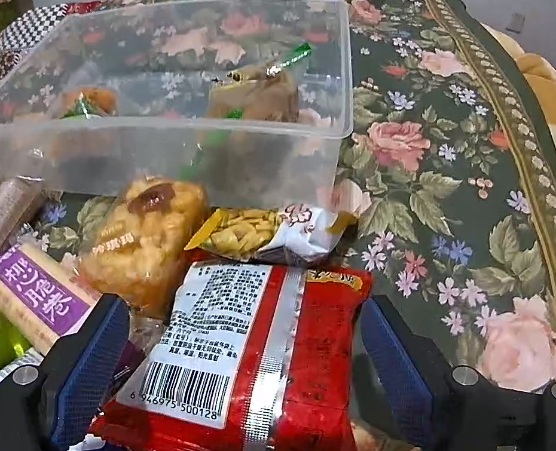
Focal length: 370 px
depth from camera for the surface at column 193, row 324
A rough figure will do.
From the viewpoint of this photo, the surface at column 193, row 324 is 13 centimetres away.
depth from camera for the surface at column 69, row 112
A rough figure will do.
From the viewpoint of this photo, the surface at column 69, row 112 is 21 centimetres away.
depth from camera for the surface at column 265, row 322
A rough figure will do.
From the viewpoint of this photo, the surface at column 265, row 322 is 13 centimetres away.
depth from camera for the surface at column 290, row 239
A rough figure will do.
From the viewpoint of this photo, the surface at column 290, row 239 is 16 centimetres away.
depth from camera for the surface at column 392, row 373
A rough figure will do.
From the viewpoint of this photo, the surface at column 392, row 373 is 9 centimetres away.
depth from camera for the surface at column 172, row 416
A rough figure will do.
From the viewpoint of this photo, the surface at column 172, row 416 is 10 centimetres away.
